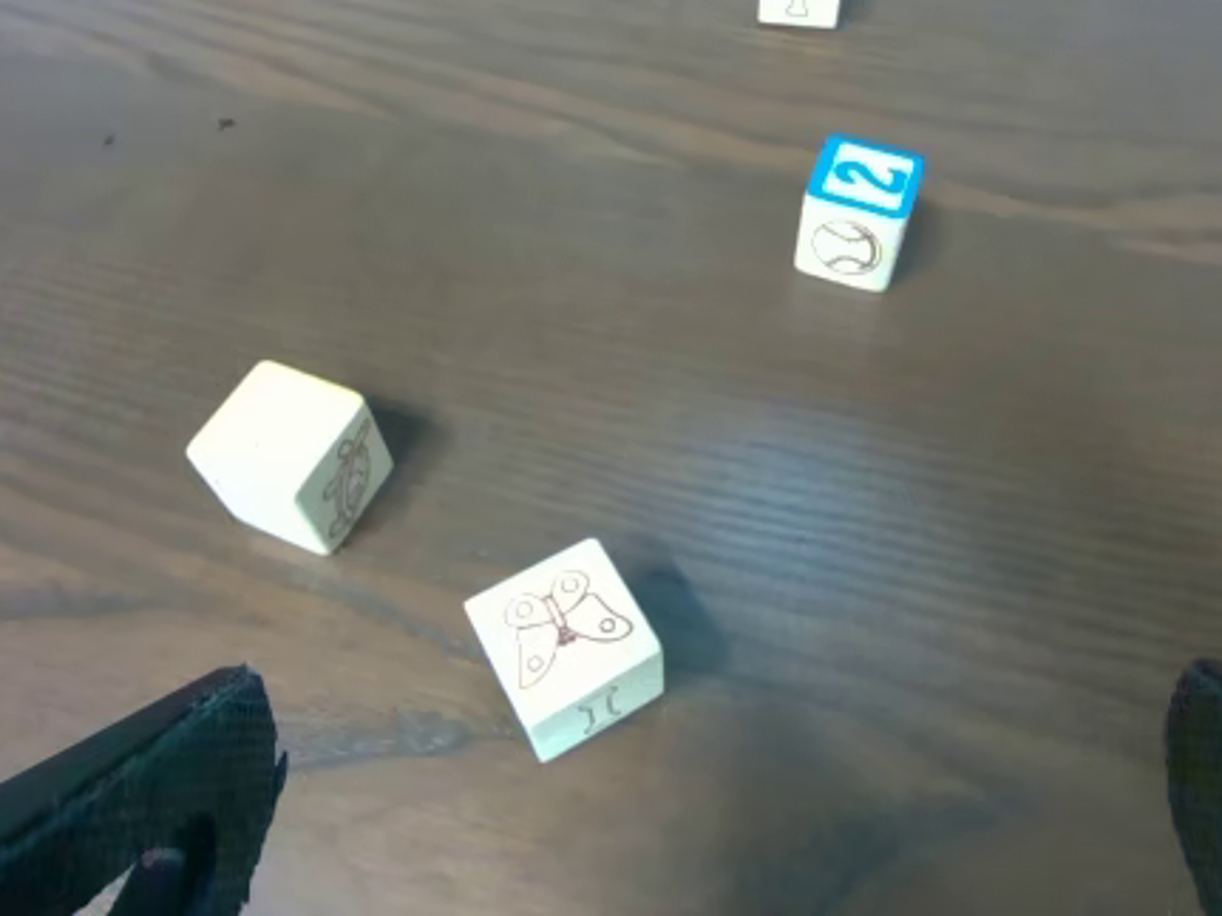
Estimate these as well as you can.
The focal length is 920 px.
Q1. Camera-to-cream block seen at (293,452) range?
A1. 7.9 inches

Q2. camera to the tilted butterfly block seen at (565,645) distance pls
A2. 7.1 inches

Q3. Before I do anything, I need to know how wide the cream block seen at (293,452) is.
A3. 1.6 inches

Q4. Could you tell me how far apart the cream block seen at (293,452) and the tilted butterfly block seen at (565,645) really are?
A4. 3.0 inches

